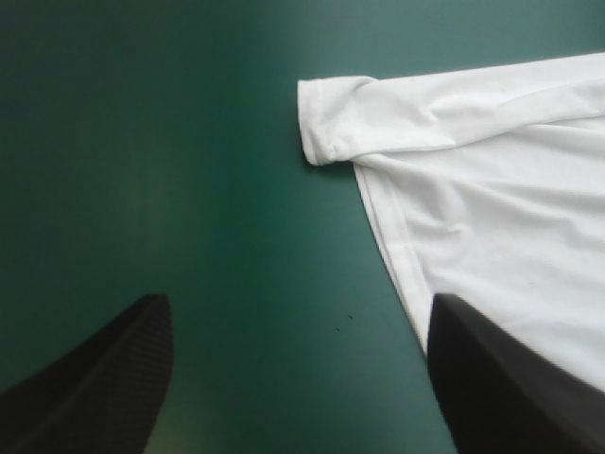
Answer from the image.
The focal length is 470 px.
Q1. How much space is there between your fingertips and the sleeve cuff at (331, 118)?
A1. 12.8 inches.

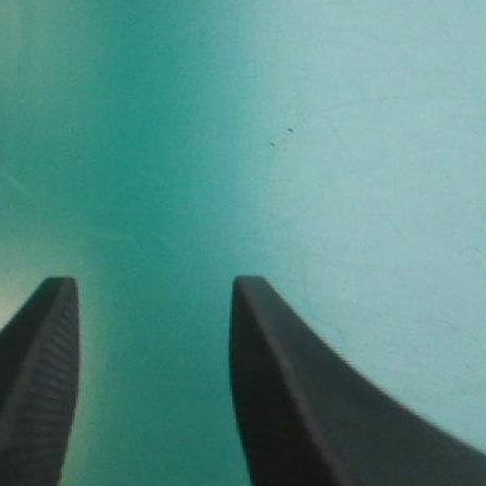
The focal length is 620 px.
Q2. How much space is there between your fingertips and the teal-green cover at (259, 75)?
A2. 10.8 inches.

